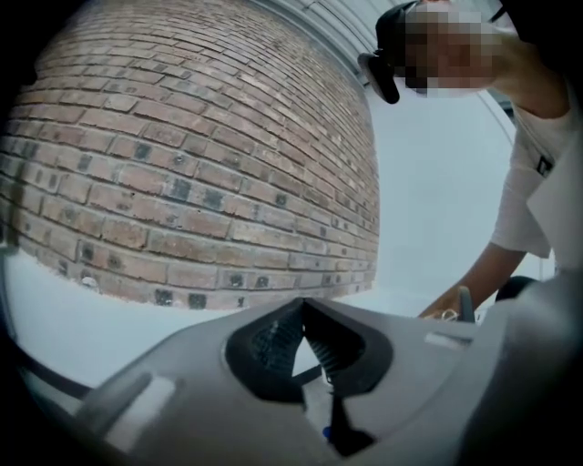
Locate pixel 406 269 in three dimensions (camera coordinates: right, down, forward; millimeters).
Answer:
(660, 236, 675)

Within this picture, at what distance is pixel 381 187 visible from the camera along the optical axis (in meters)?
0.890

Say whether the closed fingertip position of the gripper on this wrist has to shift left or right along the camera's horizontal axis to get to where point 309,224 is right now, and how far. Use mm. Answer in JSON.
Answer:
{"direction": "right", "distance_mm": 35}

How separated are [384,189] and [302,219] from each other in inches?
31.50

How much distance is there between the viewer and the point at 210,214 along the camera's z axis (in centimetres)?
27.9

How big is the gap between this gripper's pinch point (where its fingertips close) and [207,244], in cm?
26.4

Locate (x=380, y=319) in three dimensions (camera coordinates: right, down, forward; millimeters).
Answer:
(48, 51, 63)

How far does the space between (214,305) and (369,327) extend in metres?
0.339

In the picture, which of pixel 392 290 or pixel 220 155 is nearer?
pixel 220 155

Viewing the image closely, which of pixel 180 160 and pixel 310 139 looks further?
pixel 310 139

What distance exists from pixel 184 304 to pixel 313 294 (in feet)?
1.289

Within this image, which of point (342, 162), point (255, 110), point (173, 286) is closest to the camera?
point (173, 286)

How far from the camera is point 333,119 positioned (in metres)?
0.592

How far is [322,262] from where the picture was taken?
1.629ft

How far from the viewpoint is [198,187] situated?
26.0 centimetres

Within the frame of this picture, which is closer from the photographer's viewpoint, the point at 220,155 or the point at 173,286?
the point at 173,286

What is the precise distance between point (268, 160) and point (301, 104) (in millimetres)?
357

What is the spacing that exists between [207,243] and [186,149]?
0.225 meters

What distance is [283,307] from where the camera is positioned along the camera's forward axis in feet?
0.297

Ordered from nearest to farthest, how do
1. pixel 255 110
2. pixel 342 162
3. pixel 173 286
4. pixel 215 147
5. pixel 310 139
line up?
1. pixel 173 286
2. pixel 215 147
3. pixel 255 110
4. pixel 310 139
5. pixel 342 162

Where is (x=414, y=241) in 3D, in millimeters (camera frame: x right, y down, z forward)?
(708, 66, 676)

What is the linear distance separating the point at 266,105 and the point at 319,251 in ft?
1.798

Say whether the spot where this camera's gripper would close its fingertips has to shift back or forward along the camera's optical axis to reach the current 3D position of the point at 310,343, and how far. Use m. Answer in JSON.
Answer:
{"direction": "back", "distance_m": 0.019}

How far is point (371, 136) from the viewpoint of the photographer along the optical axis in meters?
0.918

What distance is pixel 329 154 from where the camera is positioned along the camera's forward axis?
54.5 cm

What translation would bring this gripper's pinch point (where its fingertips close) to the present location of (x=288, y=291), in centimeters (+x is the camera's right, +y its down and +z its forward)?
(-3.3, 13.5, 29.1)

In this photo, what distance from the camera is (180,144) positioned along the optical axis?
0.747 feet
